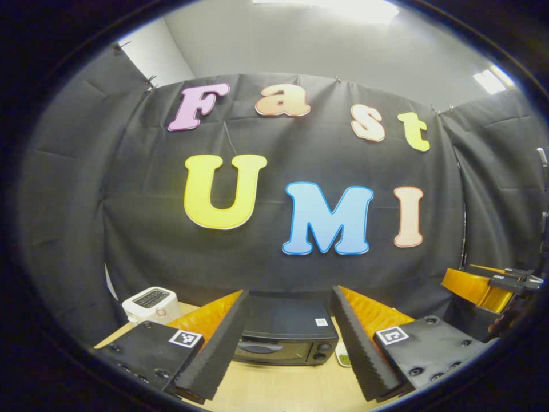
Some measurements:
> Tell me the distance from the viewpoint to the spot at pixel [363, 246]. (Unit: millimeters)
approximately 697mm
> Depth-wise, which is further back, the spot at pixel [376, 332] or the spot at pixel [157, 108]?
the spot at pixel [157, 108]
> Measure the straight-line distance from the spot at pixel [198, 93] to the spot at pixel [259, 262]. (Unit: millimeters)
approximately 975mm
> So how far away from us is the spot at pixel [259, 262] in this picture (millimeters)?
approximately 696mm
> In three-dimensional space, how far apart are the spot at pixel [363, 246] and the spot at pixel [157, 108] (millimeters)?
approximately 1305mm
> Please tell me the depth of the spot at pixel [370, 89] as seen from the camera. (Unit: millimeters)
approximately 704mm
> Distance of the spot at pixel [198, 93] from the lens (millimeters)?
approximately 715mm
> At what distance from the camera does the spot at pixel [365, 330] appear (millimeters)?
approximately 69mm
